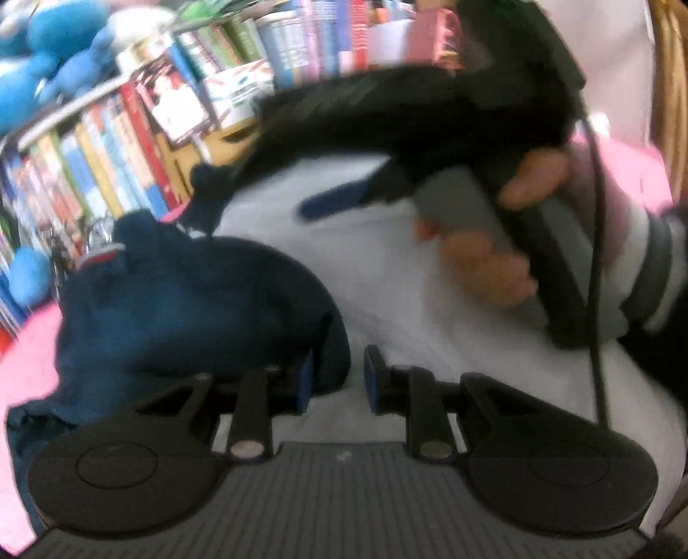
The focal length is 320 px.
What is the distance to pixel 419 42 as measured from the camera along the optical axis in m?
0.483

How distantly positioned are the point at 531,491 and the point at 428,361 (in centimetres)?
11.8

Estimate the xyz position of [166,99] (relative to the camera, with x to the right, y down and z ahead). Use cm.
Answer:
(-27.0, -27.3, 37.9)

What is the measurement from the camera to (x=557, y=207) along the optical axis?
11.6 cm

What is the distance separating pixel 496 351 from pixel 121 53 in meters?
0.605

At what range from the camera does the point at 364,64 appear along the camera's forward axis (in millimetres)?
597

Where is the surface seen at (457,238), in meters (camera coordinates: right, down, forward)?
(0.049, -0.017, 0.130)

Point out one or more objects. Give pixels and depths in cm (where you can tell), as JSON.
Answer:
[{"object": "navy sleeve", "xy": [185, 310]}, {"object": "pink cover", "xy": [26, 370]}, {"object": "bookshelf", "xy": [129, 142], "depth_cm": 37.2}]

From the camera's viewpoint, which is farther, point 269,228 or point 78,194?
point 78,194

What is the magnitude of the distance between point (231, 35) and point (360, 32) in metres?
0.283

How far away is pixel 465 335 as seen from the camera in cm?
16.8

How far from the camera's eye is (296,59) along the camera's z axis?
1.591ft

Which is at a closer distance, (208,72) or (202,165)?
(202,165)

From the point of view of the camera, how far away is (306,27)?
0.468 metres

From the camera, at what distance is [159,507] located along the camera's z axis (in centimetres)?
4.0

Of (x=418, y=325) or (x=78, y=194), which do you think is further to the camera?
(x=78, y=194)

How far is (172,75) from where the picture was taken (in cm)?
37.9

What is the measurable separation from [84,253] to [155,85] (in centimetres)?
27.6
